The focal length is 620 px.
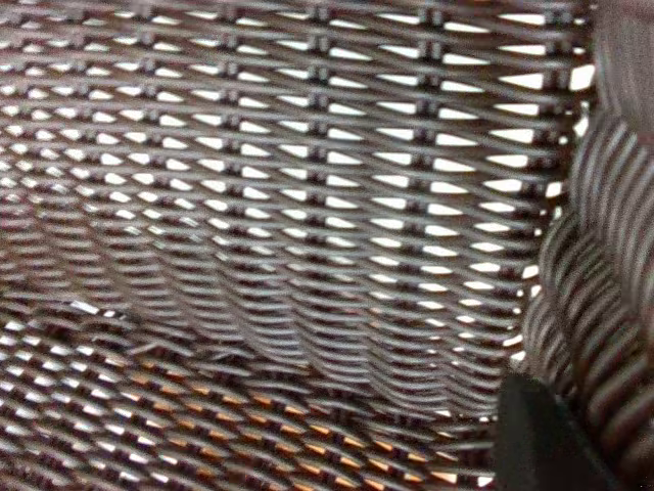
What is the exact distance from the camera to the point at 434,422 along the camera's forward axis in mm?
219

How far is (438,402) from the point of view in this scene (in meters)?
0.22

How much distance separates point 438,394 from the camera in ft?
0.70

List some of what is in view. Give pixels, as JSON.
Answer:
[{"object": "dark weave", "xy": [308, 205]}]
